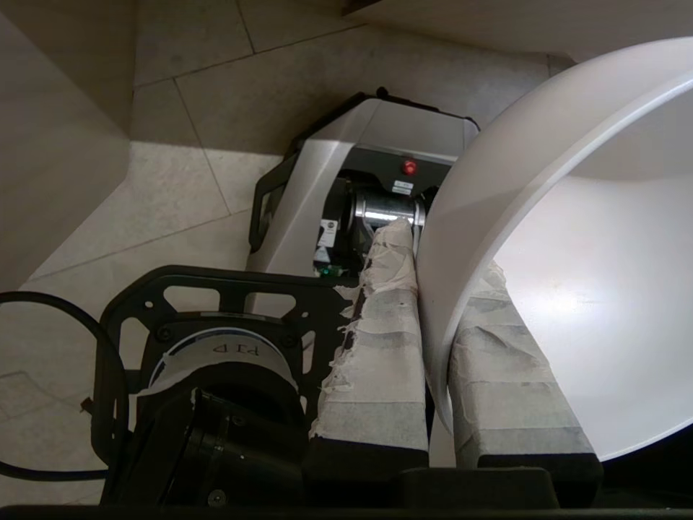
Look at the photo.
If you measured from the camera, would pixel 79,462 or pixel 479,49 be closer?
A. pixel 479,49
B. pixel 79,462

A. pixel 479,49

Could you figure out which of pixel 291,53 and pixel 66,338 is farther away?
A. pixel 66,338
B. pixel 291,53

A. pixel 66,338

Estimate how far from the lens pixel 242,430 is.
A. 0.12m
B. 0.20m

B. 0.20m

